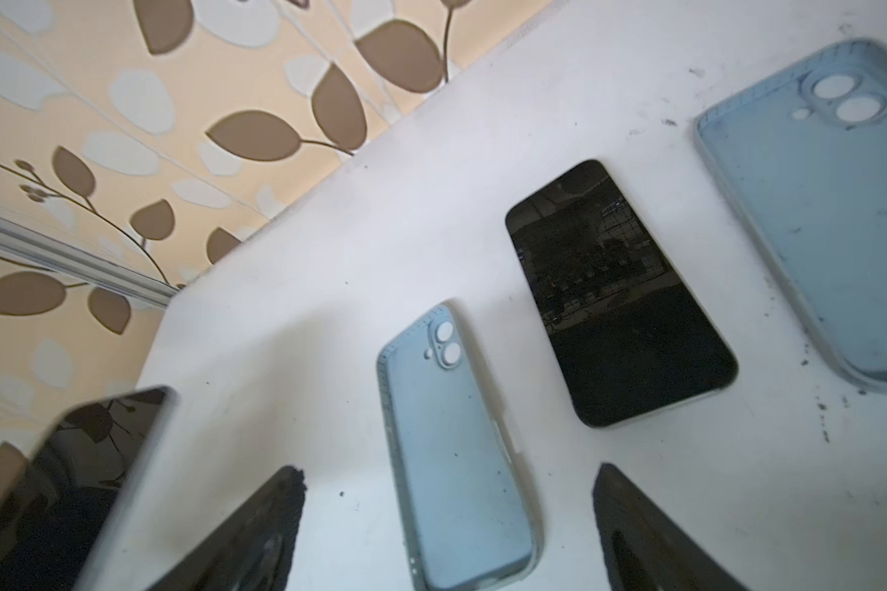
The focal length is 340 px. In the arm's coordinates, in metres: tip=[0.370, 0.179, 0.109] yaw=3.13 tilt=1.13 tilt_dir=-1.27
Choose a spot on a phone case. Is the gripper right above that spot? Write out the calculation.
Phone case: at (470, 538)
Spot straight below the gripper: (554, 501)
Offset right in the image ≈ -0.047 m
Offset up in the image ≈ -0.014 m
Image right, in the arm's axes = (cos(yaw), sin(yaw)) = (cos(3.13), sin(3.13)) = (-1.000, 0.012)
Image up, in the arm's axes = (-sin(yaw), cos(yaw)) = (-0.012, -1.000)
Move = offset right * image right + offset up * image up = -0.047 * (-1.000, 0.012) + (-0.014) * (-0.012, -1.000) = (0.047, 0.013) m
Goal = tip + move = (0.370, 0.179) + (0.047, 0.013) = (0.417, 0.192) m
Length of the move = sqrt(0.047^2 + 0.013^2) = 0.049 m
Lined up (within 0.02 m)? 0.049 >= 0.02, so no
